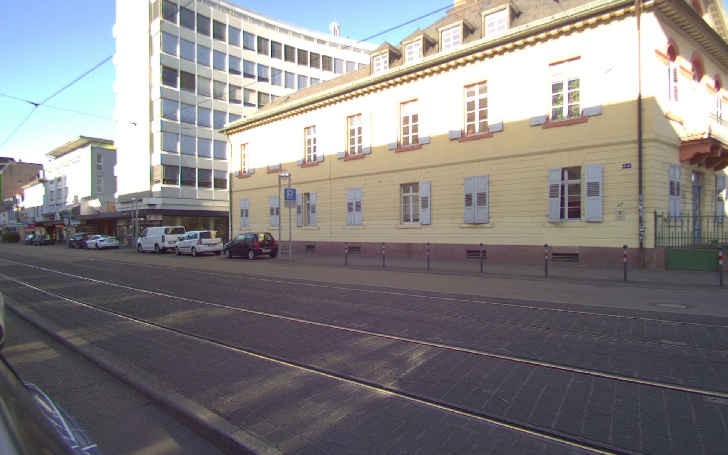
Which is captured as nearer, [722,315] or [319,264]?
[722,315]

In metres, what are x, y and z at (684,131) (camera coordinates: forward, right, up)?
(14.22, 12.25, 3.46)

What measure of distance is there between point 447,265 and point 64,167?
65.7m

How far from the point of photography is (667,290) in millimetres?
9181

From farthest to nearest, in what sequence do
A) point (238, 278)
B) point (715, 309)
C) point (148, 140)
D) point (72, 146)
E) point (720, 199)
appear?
point (72, 146) → point (148, 140) → point (720, 199) → point (238, 278) → point (715, 309)

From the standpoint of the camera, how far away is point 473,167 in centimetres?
1662

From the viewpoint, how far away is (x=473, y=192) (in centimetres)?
1646

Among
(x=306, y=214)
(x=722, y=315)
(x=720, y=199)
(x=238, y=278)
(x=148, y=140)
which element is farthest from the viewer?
(x=148, y=140)

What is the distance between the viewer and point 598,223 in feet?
44.8

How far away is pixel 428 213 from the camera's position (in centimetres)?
1799

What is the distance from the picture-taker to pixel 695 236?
48.3ft

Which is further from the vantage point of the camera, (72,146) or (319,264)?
(72,146)

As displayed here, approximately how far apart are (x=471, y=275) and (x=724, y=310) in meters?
6.49

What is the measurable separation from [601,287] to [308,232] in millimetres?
16534

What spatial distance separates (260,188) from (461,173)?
14769 mm

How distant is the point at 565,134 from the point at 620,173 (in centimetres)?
230

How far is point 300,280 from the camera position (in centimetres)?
1105

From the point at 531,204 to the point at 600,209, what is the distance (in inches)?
93.6

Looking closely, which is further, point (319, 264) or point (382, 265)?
point (319, 264)

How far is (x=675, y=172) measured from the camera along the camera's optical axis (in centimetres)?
1354

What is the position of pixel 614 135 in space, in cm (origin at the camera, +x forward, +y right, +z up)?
(1338, 904, 311)

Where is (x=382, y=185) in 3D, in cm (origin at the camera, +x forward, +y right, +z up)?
(1976, 127, 204)

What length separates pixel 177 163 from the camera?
38.4m
